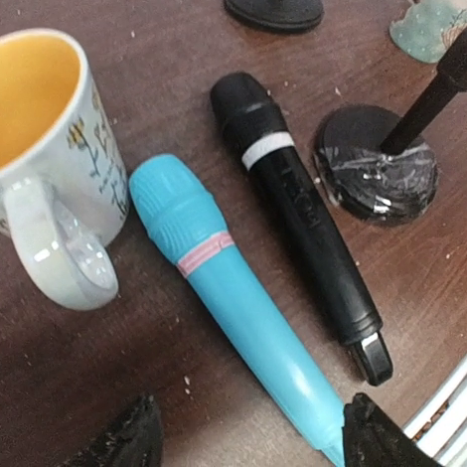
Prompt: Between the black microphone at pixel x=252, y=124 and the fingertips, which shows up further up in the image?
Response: the black microphone at pixel x=252, y=124

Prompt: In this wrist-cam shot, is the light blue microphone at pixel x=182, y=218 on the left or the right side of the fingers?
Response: left

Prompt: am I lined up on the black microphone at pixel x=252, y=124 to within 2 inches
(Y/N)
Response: N

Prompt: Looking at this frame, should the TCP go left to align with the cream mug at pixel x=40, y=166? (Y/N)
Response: Y

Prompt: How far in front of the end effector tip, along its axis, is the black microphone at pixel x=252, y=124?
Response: 15.8 centimeters

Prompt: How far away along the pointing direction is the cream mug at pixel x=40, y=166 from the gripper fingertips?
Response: 4.3 centimeters

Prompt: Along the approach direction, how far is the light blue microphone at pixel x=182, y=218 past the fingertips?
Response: 10.6 centimeters

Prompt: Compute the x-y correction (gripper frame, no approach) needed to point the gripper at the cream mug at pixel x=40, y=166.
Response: left: 7.9 centimeters and up: 6.8 centimeters

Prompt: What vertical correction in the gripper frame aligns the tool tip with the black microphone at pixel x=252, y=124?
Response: up: 6.8 centimeters

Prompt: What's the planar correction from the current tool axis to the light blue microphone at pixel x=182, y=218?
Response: left: 3.9 centimeters and up: 2.2 centimeters

